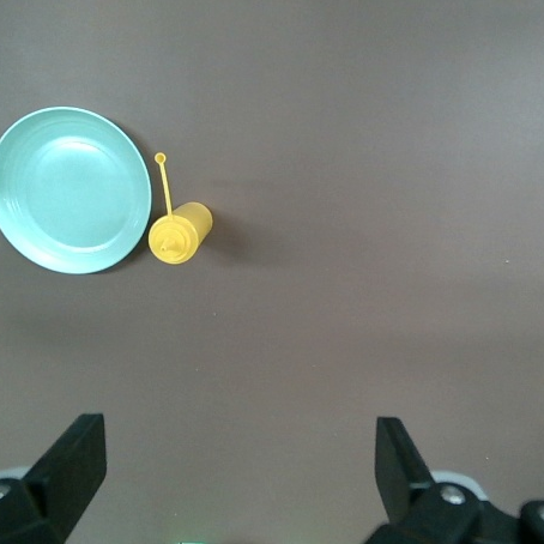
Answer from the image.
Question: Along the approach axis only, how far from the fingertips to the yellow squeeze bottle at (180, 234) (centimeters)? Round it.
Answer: 28 centimeters or so.

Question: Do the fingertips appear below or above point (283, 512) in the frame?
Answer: In the frame, the fingertips are above point (283, 512).

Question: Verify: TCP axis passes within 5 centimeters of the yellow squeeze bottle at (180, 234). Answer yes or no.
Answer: No.

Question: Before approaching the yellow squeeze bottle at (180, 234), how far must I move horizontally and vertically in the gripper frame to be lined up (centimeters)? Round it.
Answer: Move 7 centimeters to the left and 5 centimeters up.

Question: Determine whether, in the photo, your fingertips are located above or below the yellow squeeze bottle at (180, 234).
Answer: The fingertips appear below the yellow squeeze bottle at (180, 234) in the photo.

